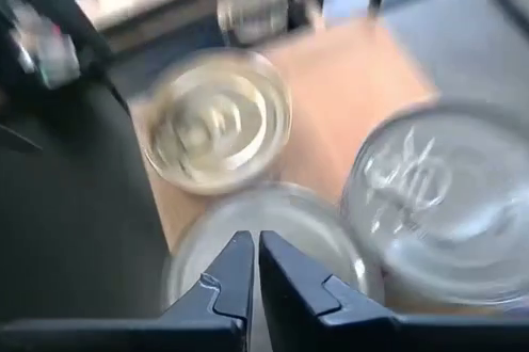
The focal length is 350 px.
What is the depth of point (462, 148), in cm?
15.0
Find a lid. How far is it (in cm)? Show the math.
Position in the image: (454, 198)
Edge pixels: (397, 117), (516, 298)
Apparent size = √((516 − 397)² + (298 − 117)²) = 217 px
True size ≈ 8.7 cm
Distance = focal length × true size ÷ apparent size = 350 × 8.7 ÷ 217 = 14.0 cm
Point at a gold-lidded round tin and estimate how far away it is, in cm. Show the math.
Position in the image: (220, 116)
Edge pixels: (148, 122), (290, 122)
Apparent size = 290 − 148 = 142 px
True size ≈ 8.6 cm
Distance = focal length × true size ÷ apparent size = 350 × 8.6 ÷ 142 = 21.2 cm
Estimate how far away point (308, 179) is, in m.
0.225
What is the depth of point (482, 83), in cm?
37.7
